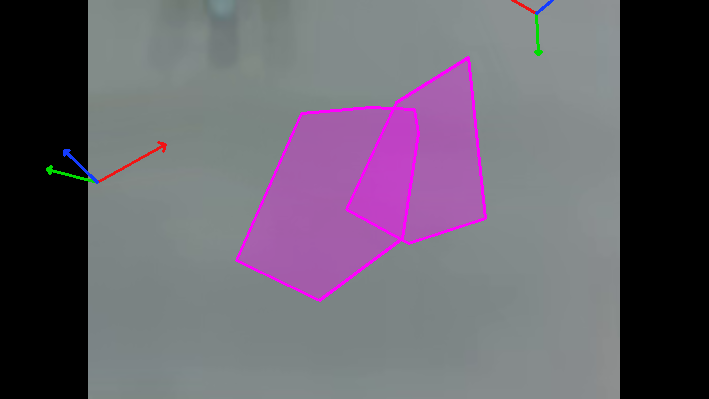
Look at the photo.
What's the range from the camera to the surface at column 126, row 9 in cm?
56.8
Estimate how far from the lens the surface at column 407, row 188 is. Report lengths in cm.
54.6
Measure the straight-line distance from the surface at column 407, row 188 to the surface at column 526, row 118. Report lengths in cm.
6.6
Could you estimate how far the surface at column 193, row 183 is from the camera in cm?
53.2
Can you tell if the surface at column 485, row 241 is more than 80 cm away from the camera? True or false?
false
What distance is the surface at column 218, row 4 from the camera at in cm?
54.1
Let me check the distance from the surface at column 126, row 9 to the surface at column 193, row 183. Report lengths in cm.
9.6
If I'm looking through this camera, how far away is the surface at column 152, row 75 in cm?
55.4
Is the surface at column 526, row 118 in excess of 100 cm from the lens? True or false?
false
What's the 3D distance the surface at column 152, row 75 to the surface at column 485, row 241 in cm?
16.3
